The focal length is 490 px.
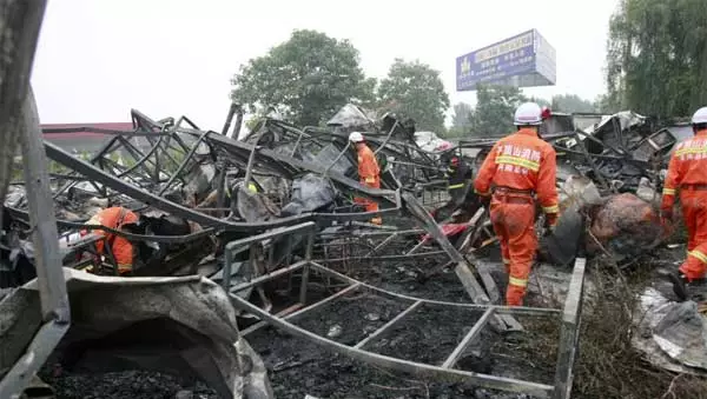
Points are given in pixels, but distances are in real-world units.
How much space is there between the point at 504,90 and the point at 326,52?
11.2 meters

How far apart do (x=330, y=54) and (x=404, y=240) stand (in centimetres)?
2040

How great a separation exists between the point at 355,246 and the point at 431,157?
18.0ft

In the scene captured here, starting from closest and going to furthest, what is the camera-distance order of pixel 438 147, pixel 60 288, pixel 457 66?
pixel 60 288
pixel 438 147
pixel 457 66

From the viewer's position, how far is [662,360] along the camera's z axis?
2516 millimetres

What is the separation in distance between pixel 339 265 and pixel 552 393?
97.2 inches

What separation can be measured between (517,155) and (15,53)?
3.50 meters

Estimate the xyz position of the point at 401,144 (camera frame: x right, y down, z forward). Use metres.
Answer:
(0.67, -0.77, 6.84)

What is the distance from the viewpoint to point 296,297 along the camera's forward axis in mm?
3551

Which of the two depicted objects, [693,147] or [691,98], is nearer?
[693,147]

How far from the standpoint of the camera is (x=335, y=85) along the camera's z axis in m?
23.9

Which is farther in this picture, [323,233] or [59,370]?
[323,233]

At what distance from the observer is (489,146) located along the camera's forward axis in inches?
276

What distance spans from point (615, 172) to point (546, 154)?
221 inches

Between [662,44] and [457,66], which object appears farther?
[457,66]

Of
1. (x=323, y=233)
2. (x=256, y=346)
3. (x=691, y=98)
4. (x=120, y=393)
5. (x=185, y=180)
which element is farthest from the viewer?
(x=691, y=98)

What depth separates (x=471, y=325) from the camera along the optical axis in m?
3.42

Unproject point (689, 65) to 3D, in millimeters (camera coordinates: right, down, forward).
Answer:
(11333, -4525, 16469)

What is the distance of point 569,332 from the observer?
1.77 meters

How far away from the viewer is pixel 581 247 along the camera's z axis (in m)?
4.43

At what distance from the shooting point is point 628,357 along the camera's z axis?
8.41 feet

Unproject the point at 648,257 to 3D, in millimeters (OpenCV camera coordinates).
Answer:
(2755, 539, 4562)

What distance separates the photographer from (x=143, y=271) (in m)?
3.29
